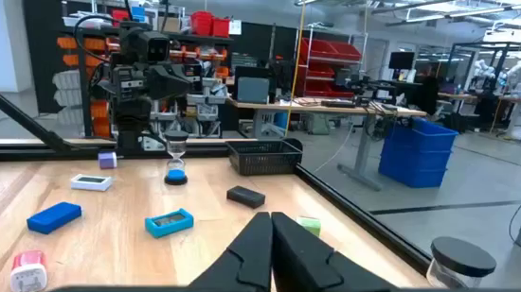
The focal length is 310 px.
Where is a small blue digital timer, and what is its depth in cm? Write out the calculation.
Position in the image: (163, 225)
Edge pixels: (147, 229), (192, 217)
Size in the image = √((192 - 147)² + (229 - 217)²) = 47 px
Actual size ≈ 6.6 cm
Distance = focal length · actual size / size in the image = 310 · 6.6 / 47 = 43.5 cm
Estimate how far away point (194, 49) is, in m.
2.190
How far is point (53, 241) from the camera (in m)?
0.396
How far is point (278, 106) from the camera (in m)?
2.320
